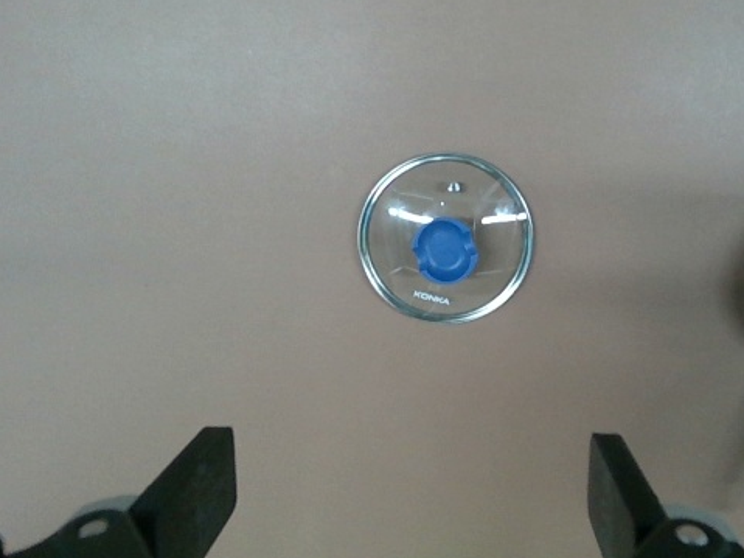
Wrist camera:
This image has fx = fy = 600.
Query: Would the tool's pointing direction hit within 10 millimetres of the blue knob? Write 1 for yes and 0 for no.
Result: 0
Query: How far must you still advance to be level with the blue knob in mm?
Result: It's 387 millimetres.
